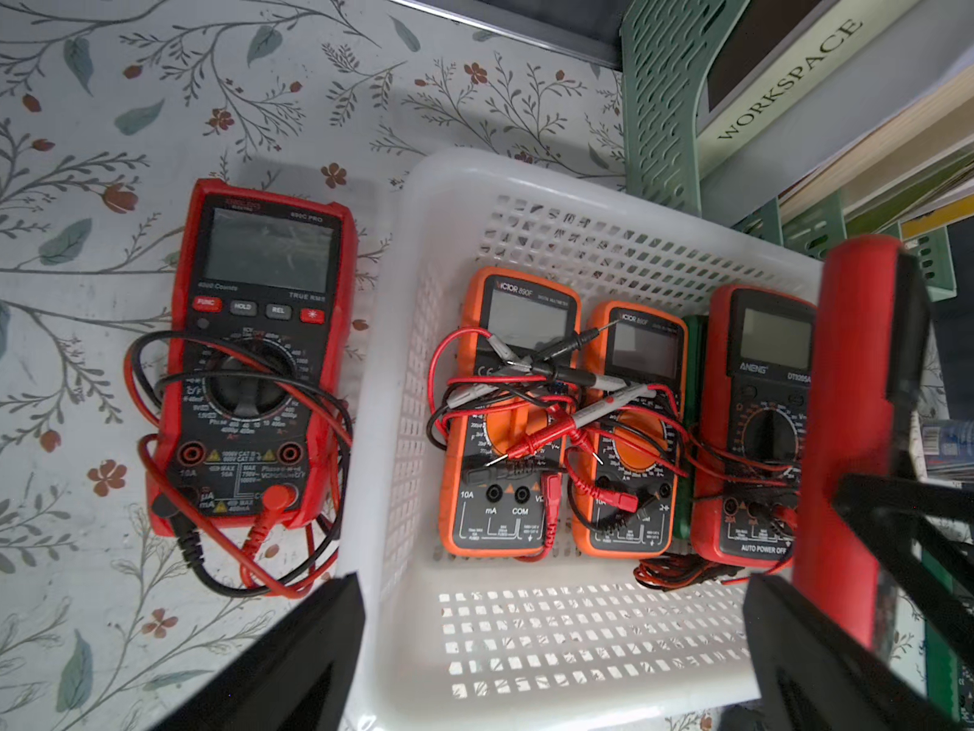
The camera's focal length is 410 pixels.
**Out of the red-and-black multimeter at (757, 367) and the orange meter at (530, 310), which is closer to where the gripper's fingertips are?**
the orange meter

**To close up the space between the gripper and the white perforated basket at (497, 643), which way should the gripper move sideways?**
left

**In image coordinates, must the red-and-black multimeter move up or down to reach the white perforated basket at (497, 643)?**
down

